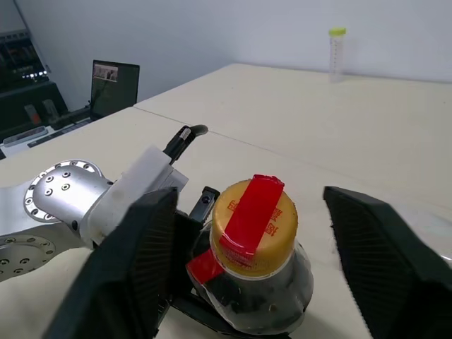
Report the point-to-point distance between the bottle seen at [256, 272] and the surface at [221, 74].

Approx. 780 mm.

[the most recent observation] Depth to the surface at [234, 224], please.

Approx. 94 mm.

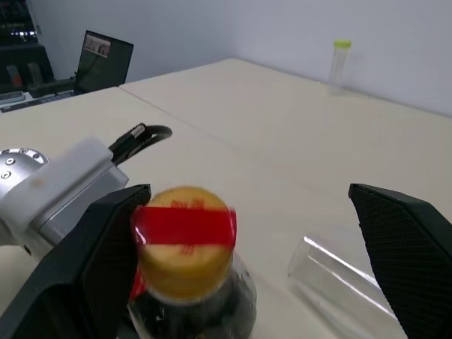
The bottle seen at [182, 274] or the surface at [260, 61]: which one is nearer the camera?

The bottle seen at [182, 274].

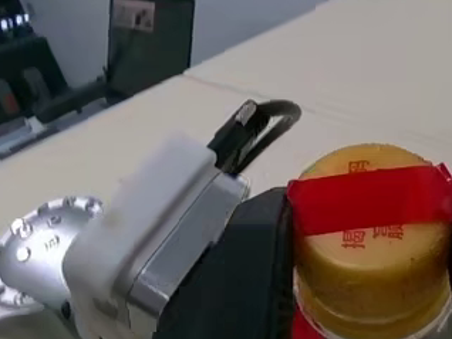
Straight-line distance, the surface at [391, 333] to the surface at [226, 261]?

Approx. 42 mm.

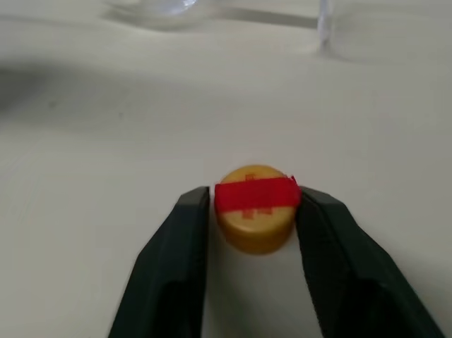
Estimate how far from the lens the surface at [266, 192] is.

Approx. 92 mm.

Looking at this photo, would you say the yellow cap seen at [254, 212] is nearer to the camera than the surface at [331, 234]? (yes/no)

No.

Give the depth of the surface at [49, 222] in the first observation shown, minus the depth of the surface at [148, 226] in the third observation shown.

35 mm.

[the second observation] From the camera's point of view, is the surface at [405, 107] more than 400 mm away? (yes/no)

Yes.

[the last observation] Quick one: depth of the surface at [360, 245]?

Approx. 65 mm.

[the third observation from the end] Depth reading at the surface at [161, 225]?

Approx. 85 mm.

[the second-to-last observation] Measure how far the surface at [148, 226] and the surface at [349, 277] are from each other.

Approx. 66 mm.

